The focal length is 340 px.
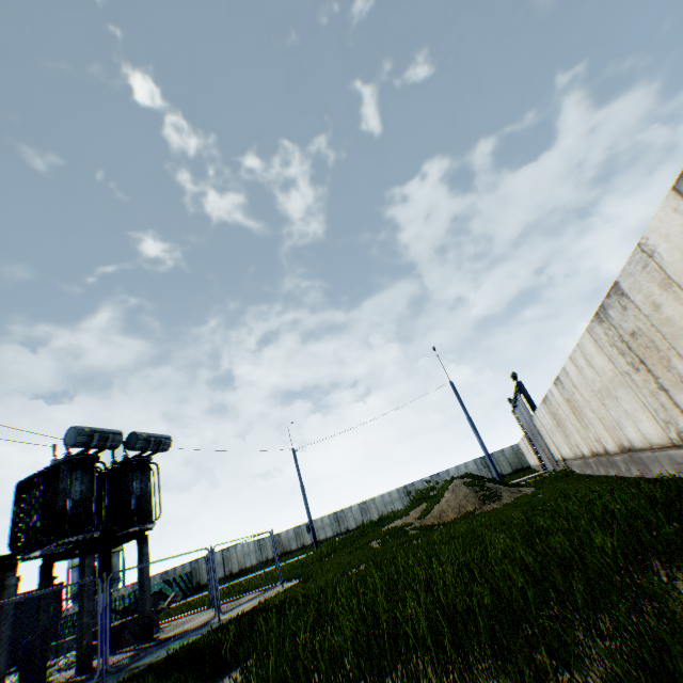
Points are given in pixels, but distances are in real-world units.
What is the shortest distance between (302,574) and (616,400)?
1442 cm

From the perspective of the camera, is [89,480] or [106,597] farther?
[89,480]

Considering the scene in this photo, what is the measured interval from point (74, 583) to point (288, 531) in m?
48.4

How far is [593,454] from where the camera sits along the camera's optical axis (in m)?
12.9

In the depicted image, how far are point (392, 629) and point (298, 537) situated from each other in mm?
52563

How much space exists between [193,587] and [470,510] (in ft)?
132

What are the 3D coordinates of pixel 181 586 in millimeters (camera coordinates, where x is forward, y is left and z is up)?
(39594, 18498, -28396)

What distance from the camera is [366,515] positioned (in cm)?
4716

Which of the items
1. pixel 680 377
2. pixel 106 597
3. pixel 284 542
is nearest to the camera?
pixel 680 377

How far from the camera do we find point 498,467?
42.7 m

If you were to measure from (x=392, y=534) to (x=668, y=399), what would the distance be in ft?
42.5

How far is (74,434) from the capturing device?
497 inches

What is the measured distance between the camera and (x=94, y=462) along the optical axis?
42.4ft

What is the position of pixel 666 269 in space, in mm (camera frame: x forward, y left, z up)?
(4883, -4646, 1030)

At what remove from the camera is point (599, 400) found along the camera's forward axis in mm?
9773

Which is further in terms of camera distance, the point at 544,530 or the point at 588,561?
the point at 544,530

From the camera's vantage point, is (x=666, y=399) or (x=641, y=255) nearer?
(x=641, y=255)

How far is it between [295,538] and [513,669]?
54648 mm

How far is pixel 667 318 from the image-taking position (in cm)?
536

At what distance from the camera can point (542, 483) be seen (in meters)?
17.6

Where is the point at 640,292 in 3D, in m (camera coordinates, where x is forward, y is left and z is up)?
(5.68, -4.98, 0.81)

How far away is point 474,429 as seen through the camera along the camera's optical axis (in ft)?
74.1

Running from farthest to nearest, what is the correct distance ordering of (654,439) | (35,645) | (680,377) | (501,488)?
1. (501,488)
2. (35,645)
3. (654,439)
4. (680,377)
